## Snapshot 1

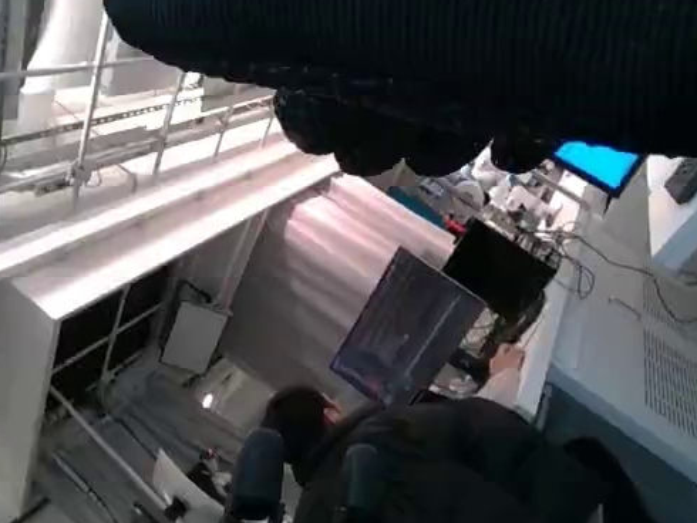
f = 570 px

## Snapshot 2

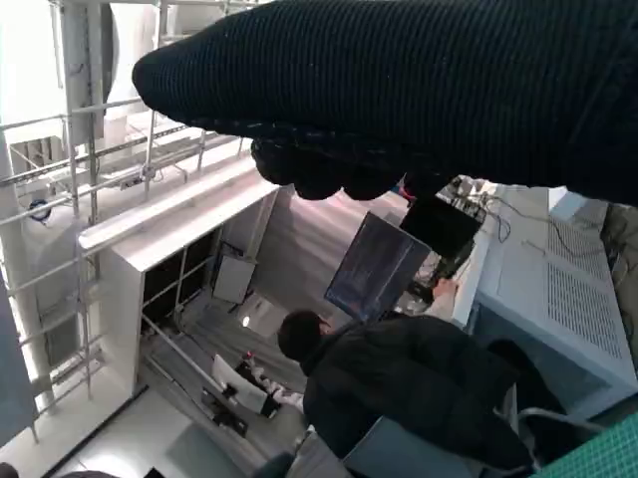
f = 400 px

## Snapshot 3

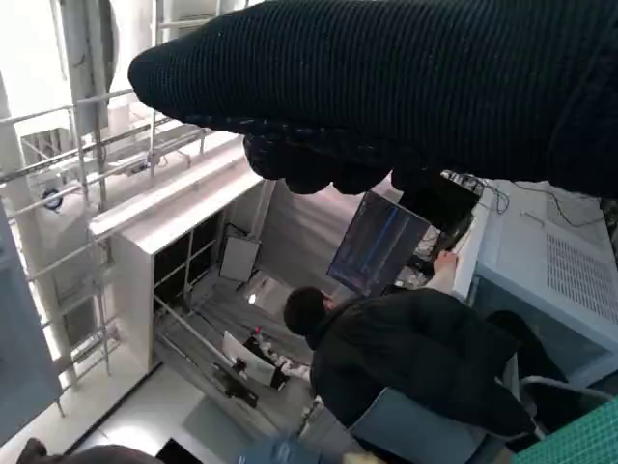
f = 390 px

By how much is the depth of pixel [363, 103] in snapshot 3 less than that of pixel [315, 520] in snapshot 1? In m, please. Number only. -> 1.34
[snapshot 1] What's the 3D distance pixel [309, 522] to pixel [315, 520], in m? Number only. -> 0.03
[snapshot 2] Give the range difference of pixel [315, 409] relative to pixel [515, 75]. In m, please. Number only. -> 0.88
